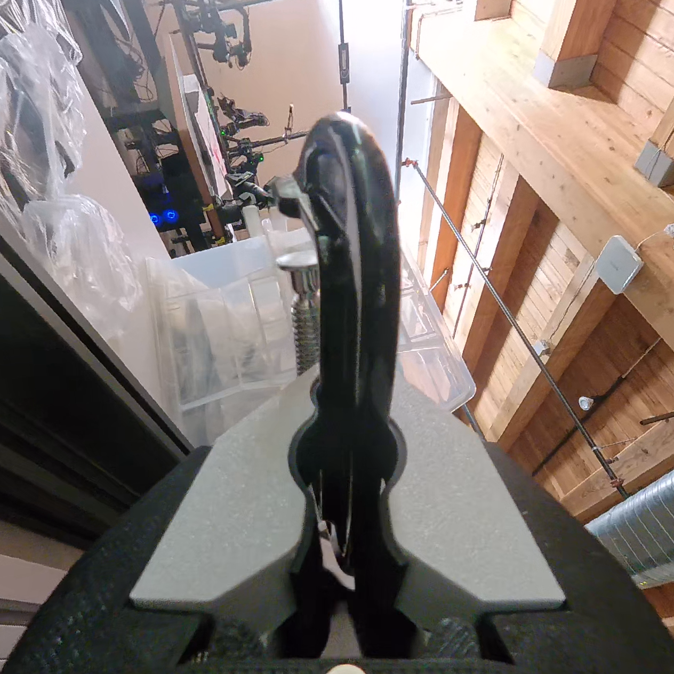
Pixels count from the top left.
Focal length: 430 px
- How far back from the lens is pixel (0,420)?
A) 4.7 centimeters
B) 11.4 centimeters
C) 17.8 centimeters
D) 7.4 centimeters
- C
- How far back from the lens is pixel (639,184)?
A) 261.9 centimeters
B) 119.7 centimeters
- A
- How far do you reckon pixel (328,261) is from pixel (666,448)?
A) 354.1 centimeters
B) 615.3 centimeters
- A
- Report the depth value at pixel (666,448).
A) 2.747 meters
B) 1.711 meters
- A
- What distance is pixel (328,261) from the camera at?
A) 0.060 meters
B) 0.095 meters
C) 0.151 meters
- B
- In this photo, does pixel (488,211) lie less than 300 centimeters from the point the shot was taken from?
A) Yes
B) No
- B
